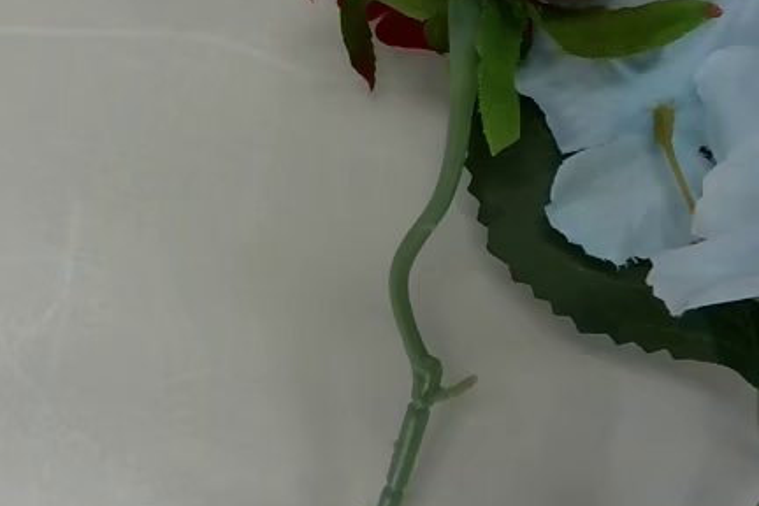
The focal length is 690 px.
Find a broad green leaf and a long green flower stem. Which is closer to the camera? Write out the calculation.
Broad green leaf: pixel (587, 34), depth: about 12.7 cm
Long green flower stem: pixel (426, 373), depth: about 19.1 cm
Comparison: 12.7 < 19.1
Closer: broad green leaf
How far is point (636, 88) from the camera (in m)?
0.134
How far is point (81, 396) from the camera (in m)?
0.205
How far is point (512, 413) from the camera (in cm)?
19.3
